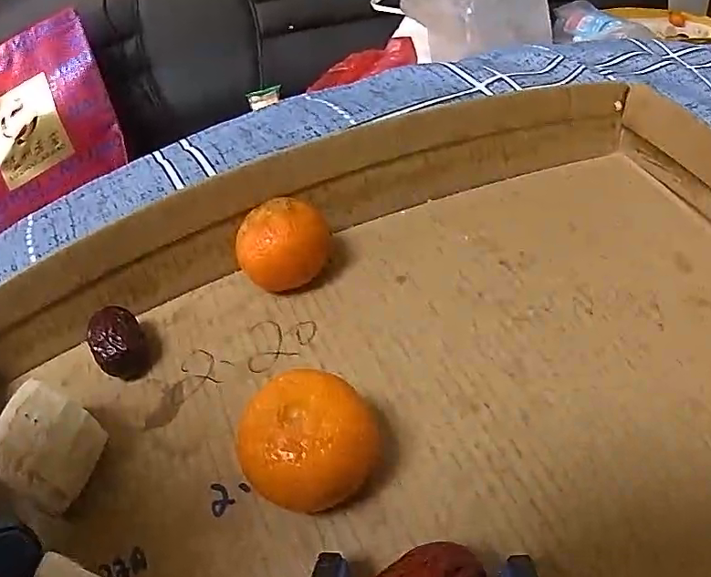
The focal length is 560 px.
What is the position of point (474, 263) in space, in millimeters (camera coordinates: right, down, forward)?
(40, -9, 191)

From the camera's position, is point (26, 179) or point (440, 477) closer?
point (440, 477)

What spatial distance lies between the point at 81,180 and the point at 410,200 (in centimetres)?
77.5

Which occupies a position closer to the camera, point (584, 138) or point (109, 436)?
point (109, 436)

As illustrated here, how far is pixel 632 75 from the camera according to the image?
28.9 centimetres

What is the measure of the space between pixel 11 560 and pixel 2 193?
0.844m

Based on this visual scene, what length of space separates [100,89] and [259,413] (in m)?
0.846

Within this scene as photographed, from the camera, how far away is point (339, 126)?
0.259 metres

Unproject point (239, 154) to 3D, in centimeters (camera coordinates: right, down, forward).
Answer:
(-5.3, -6.3, 24.8)

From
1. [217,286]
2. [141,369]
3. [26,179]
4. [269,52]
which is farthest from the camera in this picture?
[269,52]

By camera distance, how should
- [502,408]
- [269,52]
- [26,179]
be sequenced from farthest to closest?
[269,52] → [26,179] → [502,408]

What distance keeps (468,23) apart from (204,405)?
61.4 centimetres

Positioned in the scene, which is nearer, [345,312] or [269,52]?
[345,312]

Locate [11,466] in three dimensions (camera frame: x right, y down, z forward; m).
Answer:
(-0.093, 0.041, 0.124)

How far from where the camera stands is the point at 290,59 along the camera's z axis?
936 mm

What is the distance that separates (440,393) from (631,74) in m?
0.251

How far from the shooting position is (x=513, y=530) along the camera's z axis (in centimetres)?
12.2

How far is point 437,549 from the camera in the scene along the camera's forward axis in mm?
108

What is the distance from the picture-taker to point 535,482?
0.427 feet

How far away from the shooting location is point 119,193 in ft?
0.788

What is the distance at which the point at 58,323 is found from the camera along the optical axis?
0.608 ft

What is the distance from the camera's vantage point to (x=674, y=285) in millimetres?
175

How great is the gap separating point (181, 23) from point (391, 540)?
0.980 meters
